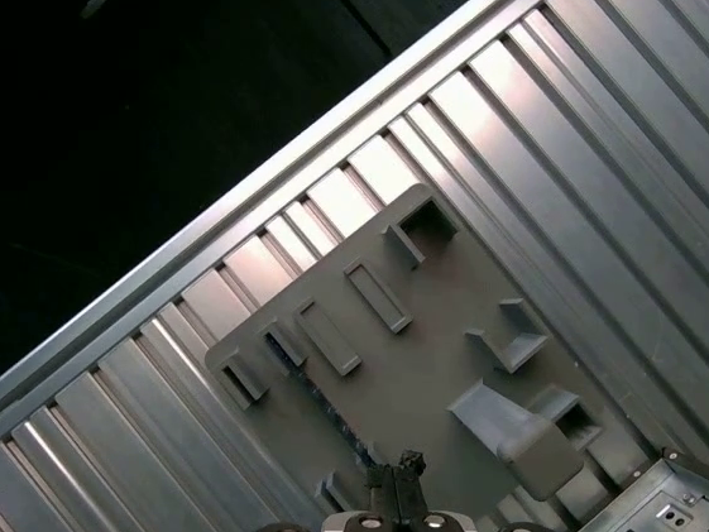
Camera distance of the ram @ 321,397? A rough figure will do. Approx. 35 centimetres
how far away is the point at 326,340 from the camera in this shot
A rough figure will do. Approx. 35 centimetres
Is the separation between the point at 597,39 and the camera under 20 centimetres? No
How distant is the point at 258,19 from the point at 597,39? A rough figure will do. Approx. 104 centimetres
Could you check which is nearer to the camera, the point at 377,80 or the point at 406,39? The point at 377,80
